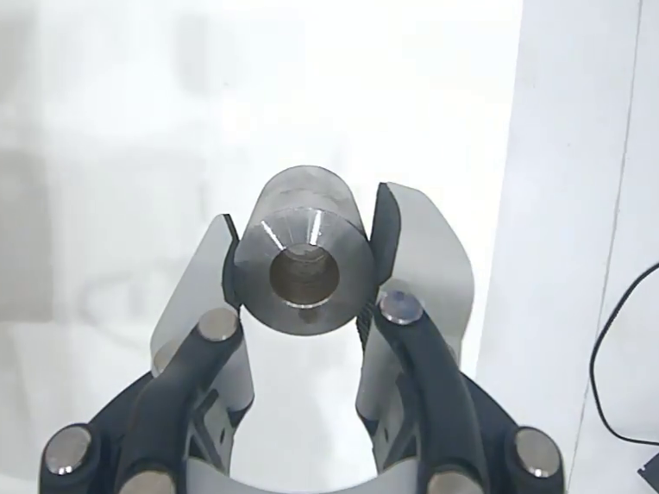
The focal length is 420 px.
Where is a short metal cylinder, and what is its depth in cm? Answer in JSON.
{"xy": [304, 265], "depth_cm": 11.2}
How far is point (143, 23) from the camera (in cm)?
22.6
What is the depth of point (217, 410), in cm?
8.2
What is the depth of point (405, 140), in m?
0.242
